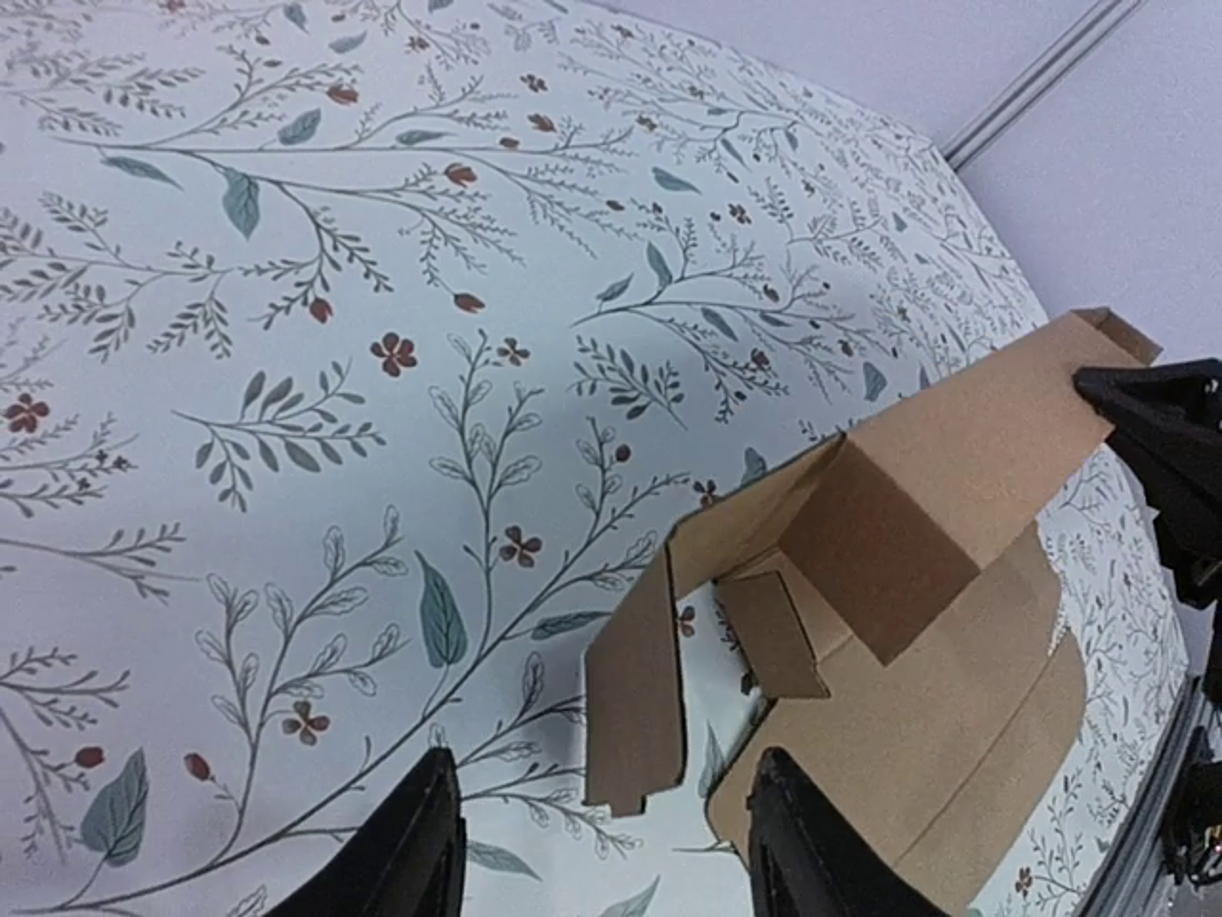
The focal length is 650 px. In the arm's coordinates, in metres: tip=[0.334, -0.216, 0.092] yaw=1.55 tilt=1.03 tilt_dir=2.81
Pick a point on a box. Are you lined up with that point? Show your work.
Box: at (888, 591)
Spot straight below the gripper: (455, 779)
Error right in the picture ≈ 0.086 m
Error up in the picture ≈ 0.045 m
Picture right, in the arm's axes = (cos(yaw), sin(yaw)) = (cos(1.55), sin(1.55)) = (0.021, 1.000)
Picture up, in the arm's axes = (-sin(yaw), cos(yaw)) = (-1.000, 0.021)
Move = error right * picture right + error up * picture up = 0.086 * (0.021, 1.000) + 0.045 * (-1.000, 0.021) = (-0.043, 0.087) m
New position = tip + move = (0.334, -0.216) + (-0.043, 0.087) = (0.291, -0.129) m
Distance to move = sqrt((-0.043)^2 + 0.087^2) = 0.097 m
Lined up (within 0.02 m)? 0.097 >= 0.02, so no
